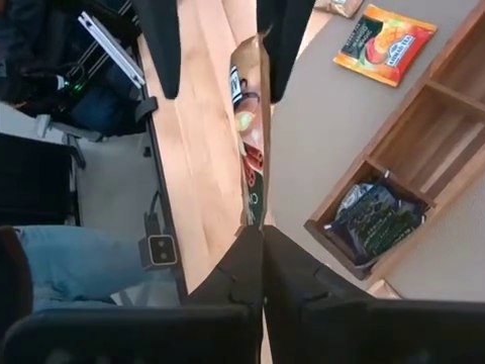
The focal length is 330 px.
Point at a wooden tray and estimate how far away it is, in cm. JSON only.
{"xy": [425, 160], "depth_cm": 29.4}
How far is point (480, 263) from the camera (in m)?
0.267
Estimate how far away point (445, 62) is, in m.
0.260
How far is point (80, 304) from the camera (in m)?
0.810
